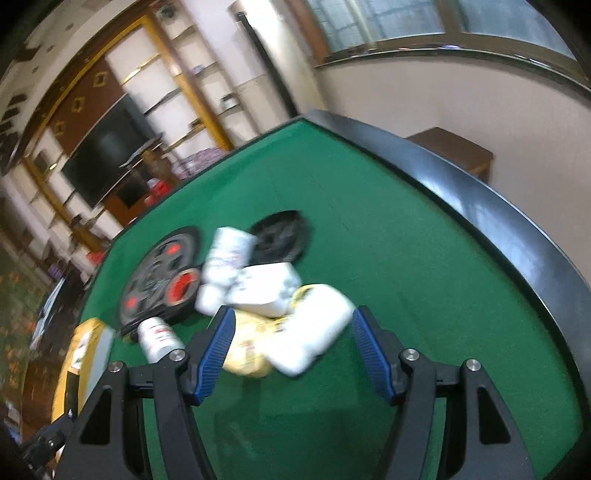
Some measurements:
How far off is point (145,88) from point (326,161)? Answer in metres. Digits only. 2.318
From where this photo was taken, how far away is point (208,376)? Answer in metres. Digits only. 0.071
What distance separates point (268,247) from the camera? Answer in metres. Digits only. 0.199
Find the real distance, not the image one, between point (208,376) and point (137,342). Answer in metres. Digits only. 0.240
